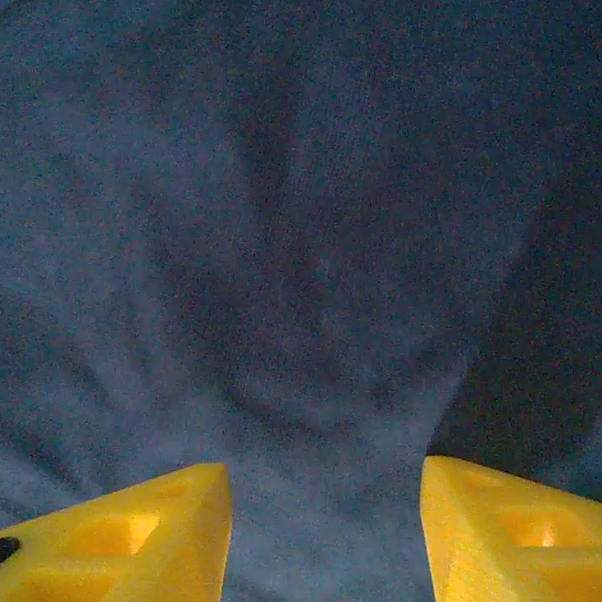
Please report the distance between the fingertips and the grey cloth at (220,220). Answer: The distance separating the grey cloth at (220,220) from the fingertips is 5.4 cm.
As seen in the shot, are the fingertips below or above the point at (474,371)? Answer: The fingertips appear below the point at (474,371) in the shot.
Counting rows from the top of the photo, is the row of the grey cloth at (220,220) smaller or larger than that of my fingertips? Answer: The row number is smaller for the grey cloth at (220,220).
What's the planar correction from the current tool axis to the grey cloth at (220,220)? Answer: Aligning the claw with the grey cloth at (220,220) in the gripper frame takes 2.0 cm to the left and 4.3 cm up.
